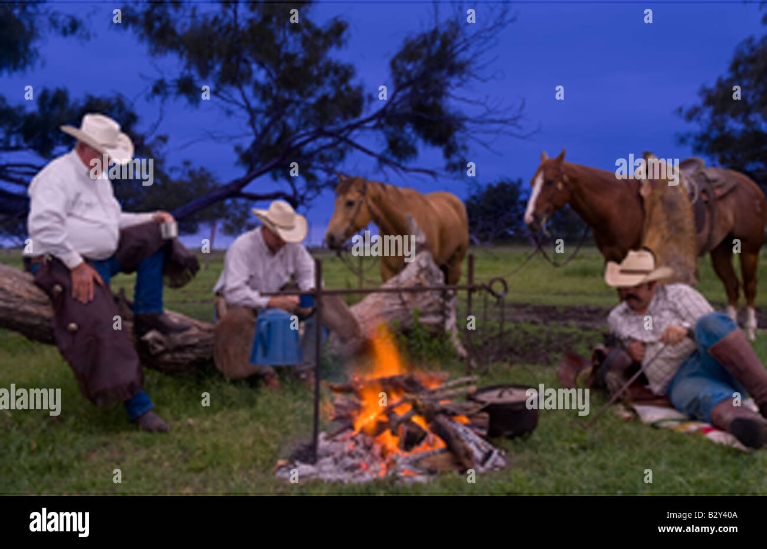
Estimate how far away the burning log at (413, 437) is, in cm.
469.5
